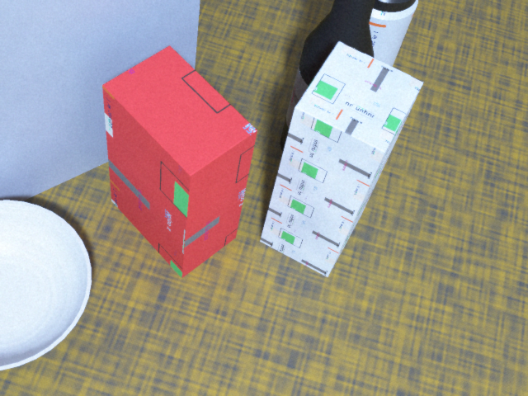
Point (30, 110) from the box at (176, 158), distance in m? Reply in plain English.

0.143 m

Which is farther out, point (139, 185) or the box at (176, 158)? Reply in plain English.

Point (139, 185) lies farther out.

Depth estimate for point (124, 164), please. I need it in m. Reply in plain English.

It's roughly 0.640 m from the lens.

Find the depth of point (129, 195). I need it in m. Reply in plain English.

About 0.675 m from the camera.

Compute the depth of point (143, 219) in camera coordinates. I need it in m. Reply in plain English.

Approximately 0.680 m.

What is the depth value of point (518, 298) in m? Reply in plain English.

Roughly 0.725 m from the viewpoint.

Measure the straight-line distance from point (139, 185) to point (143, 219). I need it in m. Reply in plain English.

Close to 0.050 m.

